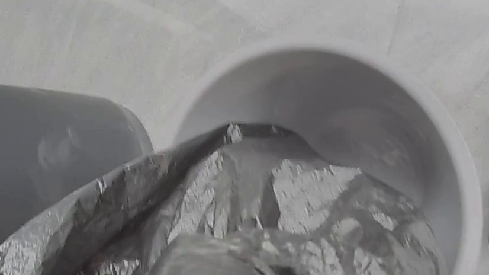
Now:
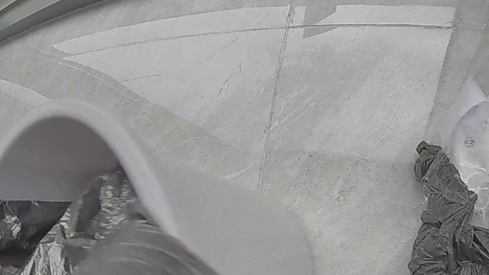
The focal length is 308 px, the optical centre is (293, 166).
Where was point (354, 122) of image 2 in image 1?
[464, 72]
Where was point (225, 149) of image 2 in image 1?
hidden
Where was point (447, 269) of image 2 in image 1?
out of view
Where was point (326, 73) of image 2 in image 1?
[445, 20]
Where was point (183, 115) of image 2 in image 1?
[299, 31]
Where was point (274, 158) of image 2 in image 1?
hidden
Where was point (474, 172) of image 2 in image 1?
out of view
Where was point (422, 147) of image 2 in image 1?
out of view
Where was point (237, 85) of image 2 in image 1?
[358, 13]
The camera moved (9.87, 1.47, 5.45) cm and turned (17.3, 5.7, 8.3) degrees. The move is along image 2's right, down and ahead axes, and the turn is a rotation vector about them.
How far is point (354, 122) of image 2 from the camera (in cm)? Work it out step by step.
Match in image 1: (464, 72)
Lens distortion: too large to triangulate
Depth by eye ≈ 33.7 cm
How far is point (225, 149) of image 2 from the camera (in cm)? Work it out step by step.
Match in image 1: hidden, so can't triangulate
Depth by eye ≈ 38.2 cm
